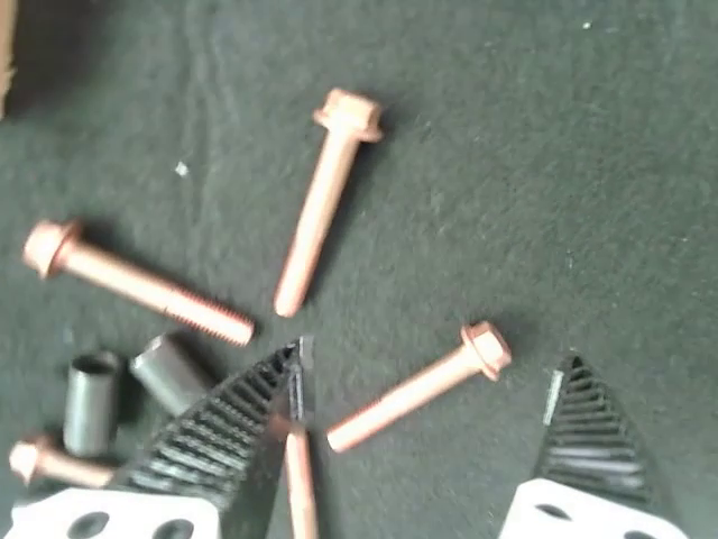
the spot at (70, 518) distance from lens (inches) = 2.7
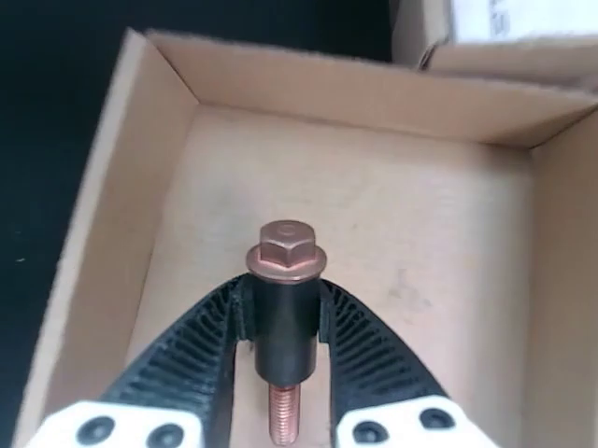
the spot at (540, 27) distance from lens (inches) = 5.5
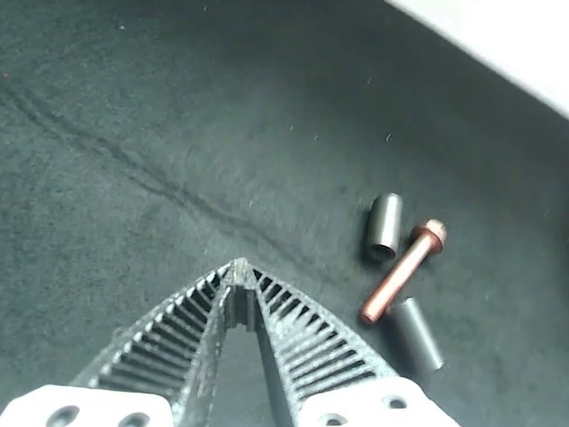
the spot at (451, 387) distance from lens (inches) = 8.4
